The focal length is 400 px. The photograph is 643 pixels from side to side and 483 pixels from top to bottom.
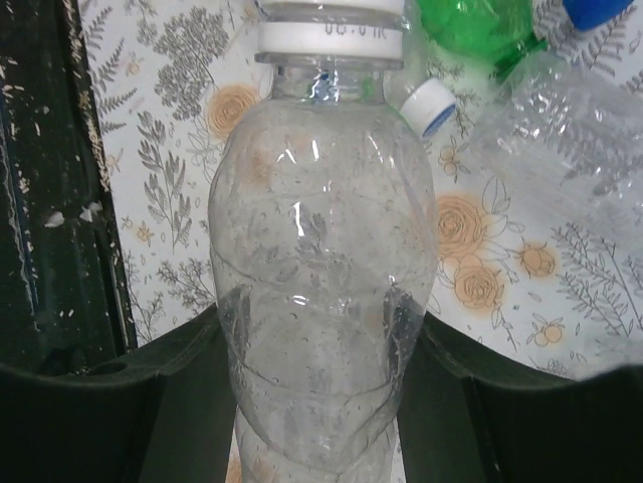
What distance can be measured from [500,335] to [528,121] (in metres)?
0.131

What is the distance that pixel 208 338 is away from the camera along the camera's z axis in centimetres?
9.6

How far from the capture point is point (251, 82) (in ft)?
0.926

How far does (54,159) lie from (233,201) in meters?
0.310

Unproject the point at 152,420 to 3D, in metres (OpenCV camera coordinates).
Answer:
(-0.028, 0.029, 0.064)

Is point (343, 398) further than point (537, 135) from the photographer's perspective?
No

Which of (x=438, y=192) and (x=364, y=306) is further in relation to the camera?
(x=438, y=192)

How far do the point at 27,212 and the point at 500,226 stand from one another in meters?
0.357

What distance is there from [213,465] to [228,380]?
2.2 centimetres

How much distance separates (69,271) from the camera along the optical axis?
30.7 cm

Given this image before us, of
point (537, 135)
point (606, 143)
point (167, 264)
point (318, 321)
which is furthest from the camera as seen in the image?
point (167, 264)

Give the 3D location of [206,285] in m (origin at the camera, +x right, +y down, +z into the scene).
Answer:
(-0.082, 0.028, 0.281)

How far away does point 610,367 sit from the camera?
0.777 feet

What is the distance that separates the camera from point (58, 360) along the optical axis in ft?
0.990

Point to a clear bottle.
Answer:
(322, 231)

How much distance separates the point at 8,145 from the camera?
322 mm

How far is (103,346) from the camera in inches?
11.70

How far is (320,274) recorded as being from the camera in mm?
77
